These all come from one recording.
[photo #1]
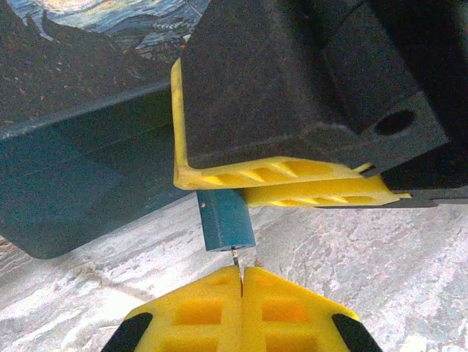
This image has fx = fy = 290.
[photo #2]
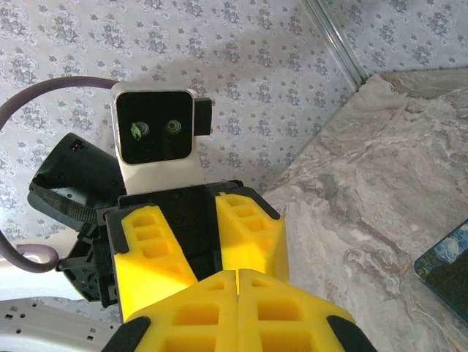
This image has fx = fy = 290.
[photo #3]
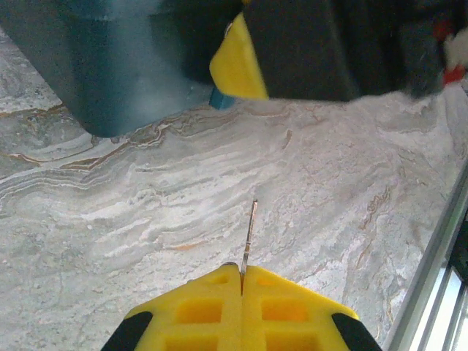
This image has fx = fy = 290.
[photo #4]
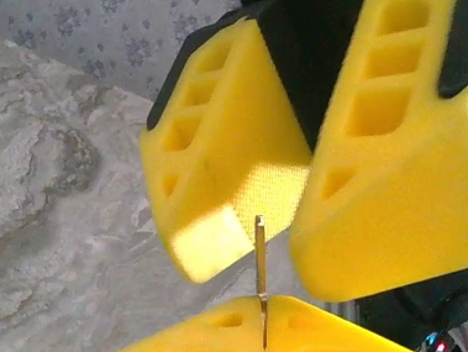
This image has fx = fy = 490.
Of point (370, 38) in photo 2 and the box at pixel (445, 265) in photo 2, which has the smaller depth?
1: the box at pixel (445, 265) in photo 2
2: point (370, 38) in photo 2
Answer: 1
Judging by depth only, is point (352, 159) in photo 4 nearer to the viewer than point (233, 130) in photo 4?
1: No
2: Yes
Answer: 2
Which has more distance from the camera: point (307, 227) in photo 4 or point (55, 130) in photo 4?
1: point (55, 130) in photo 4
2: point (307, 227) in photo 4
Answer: 1
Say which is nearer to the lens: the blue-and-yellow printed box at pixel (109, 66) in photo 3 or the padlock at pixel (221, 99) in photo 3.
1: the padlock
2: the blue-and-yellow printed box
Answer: 2
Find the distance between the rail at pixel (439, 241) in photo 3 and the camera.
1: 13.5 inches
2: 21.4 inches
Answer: 1
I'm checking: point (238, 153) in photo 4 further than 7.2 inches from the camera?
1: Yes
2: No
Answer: 2
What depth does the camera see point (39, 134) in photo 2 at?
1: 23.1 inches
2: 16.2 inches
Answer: 1
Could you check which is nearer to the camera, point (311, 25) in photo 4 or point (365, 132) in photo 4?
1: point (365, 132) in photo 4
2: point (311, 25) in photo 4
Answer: 1
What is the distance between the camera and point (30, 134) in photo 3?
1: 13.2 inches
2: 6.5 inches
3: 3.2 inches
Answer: 2
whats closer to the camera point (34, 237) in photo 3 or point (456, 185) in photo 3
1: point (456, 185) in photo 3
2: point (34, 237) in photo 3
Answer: 2
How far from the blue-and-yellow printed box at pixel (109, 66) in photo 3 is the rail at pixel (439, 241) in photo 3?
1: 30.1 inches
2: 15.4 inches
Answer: 2
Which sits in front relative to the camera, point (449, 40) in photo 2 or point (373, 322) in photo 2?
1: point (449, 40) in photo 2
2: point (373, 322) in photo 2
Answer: 2
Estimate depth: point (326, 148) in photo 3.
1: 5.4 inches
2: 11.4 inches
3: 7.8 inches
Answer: 2
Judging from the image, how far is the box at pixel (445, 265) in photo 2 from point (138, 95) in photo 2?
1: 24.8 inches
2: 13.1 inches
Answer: 2
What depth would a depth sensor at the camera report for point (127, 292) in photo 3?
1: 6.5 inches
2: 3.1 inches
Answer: 1
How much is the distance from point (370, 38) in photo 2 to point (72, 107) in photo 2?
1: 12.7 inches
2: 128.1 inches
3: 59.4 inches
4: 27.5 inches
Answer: 4
